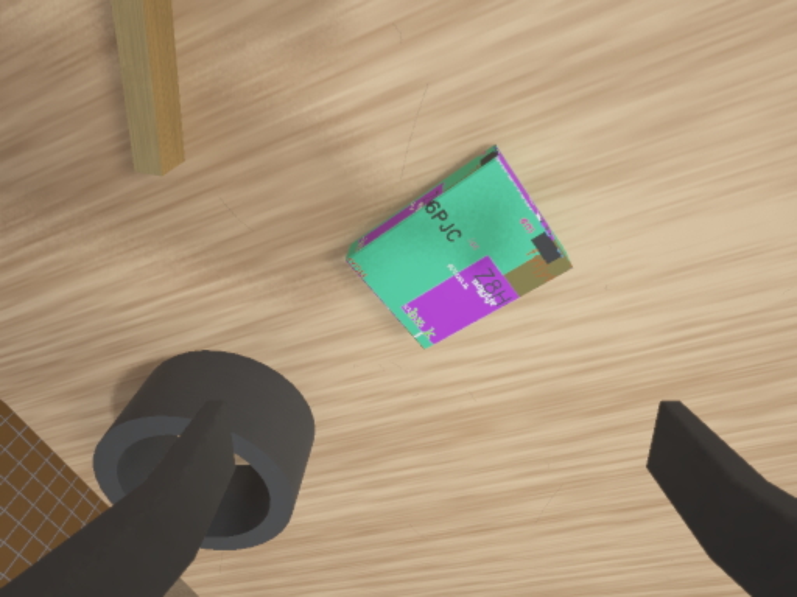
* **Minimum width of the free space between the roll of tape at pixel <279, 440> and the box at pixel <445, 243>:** 80 millimetres
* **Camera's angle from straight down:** 32°
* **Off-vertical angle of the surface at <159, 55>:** 0°
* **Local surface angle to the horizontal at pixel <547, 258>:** 0°
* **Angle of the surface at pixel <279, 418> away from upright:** 0°
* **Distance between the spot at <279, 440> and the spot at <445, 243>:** 125 millimetres
